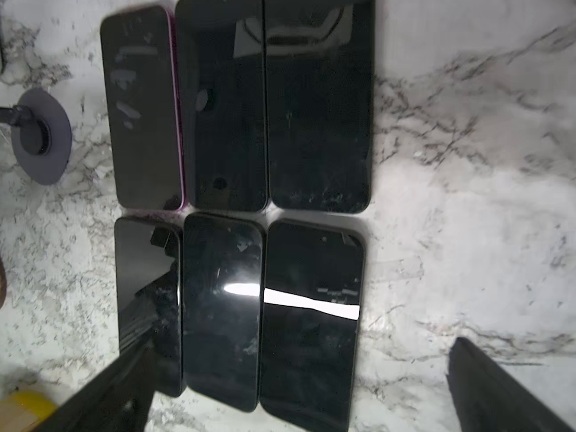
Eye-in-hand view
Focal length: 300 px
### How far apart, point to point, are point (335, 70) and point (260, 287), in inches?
Approximately 5.9 inches.

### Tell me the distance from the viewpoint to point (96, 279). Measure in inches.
Approximately 11.8 inches.

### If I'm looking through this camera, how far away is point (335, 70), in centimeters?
Approximately 17.6 centimeters.

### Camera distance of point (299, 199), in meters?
Approximately 0.204 meters.

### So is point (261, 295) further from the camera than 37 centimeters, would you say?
No.

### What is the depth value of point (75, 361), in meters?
Approximately 0.333 meters.

